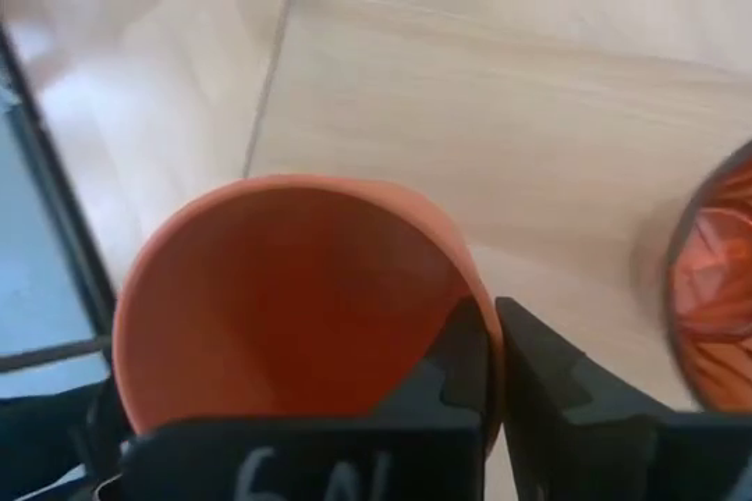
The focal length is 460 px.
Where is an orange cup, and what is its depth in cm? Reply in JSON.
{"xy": [301, 279], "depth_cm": 13.0}
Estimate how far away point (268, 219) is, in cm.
11.5
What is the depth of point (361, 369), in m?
0.139
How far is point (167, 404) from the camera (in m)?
0.103
